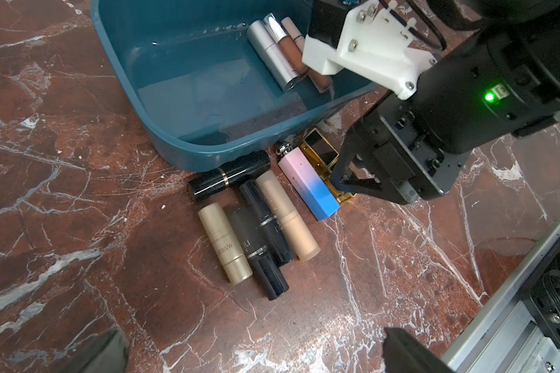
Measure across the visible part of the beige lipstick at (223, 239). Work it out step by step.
Actual span ~ 6.4 cm
Edge pixels: (207, 204), (242, 280)
Span in the image = sqrt((242 - 207)**2 + (280 - 204)**2) = 84 px
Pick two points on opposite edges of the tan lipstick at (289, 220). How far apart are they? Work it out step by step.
Actual span ~ 8.4 cm
Edge pixels: (262, 174), (312, 257)
Span in the image = sqrt((312 - 262)**2 + (257 - 174)**2) = 97 px
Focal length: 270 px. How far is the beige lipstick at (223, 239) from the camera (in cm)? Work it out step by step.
Depth = focal length * actual span / span in the image = 270 * 6.4 / 84 = 20.6 cm
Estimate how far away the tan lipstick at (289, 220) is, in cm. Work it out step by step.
Depth = focal length * actual span / span in the image = 270 * 8.4 / 97 = 23.4 cm
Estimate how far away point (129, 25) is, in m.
0.239
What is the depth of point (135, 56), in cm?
25.8
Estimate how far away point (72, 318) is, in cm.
18.6
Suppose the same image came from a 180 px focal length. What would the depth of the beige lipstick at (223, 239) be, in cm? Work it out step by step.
Depth = focal length * actual span / span in the image = 180 * 6.4 / 84 = 13.7 cm
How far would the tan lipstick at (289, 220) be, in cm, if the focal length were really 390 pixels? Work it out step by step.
Depth = focal length * actual span / span in the image = 390 * 8.4 / 97 = 33.8 cm
